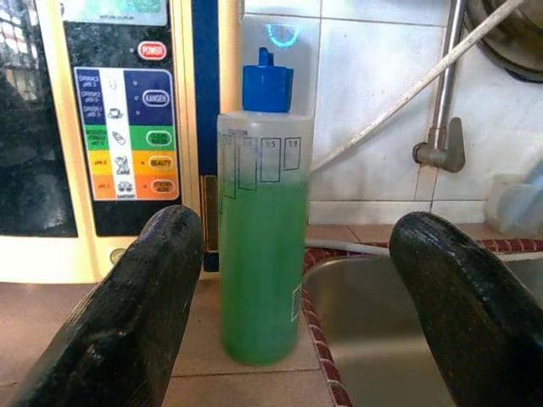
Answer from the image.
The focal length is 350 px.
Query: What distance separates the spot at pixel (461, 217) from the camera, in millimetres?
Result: 534 mm, roughly.
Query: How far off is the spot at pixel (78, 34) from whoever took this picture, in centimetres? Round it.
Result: It's roughly 23 cm from the lens.
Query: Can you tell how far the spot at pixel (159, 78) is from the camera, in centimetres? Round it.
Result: 25 cm or so.
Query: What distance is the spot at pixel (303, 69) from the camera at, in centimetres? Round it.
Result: I'd say 44 cm.
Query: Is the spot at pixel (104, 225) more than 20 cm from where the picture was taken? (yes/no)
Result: Yes.
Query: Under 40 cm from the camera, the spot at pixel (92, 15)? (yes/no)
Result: Yes.
